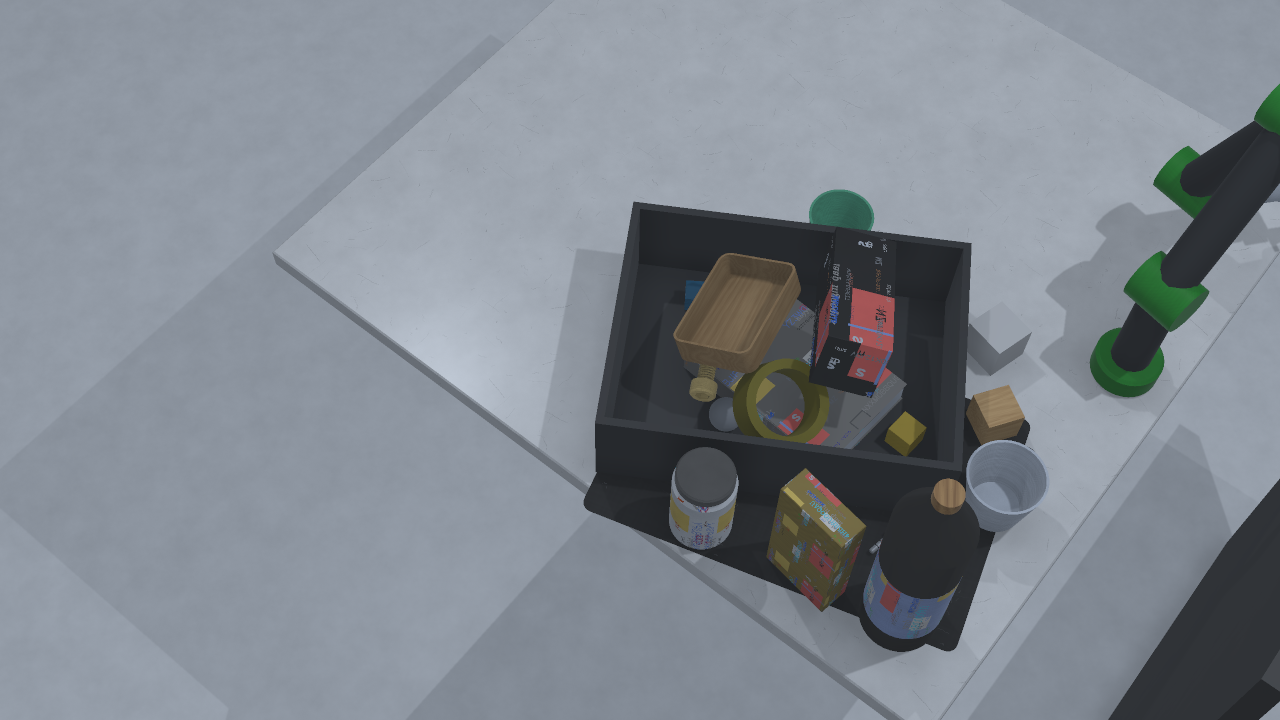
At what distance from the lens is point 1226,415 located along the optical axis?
2932 millimetres

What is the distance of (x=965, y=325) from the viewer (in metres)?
1.815

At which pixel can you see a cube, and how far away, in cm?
(995, 414), 184.3 cm

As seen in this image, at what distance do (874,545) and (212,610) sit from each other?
1.364m

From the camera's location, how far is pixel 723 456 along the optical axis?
1722mm

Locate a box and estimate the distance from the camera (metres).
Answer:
(854, 313), 1.761 metres

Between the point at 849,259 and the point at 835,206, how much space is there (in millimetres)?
163

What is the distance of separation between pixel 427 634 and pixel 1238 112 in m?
1.954

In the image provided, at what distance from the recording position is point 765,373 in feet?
5.832

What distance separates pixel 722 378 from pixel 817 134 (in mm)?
416

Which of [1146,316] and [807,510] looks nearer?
[807,510]

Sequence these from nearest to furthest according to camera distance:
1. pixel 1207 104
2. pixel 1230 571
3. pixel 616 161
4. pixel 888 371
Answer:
1. pixel 888 371
2. pixel 616 161
3. pixel 1230 571
4. pixel 1207 104

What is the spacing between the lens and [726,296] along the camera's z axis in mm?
1877

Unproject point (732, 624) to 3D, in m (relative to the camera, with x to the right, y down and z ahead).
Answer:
(0.157, 0.449, 2.715)

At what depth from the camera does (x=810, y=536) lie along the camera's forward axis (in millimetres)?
1659

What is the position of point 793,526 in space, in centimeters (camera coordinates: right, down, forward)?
(16.1, 17.5, 167.9)

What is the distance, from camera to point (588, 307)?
196.1cm

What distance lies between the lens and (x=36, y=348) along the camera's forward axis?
9.728 feet

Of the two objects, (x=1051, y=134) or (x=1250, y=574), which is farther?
(x=1051, y=134)
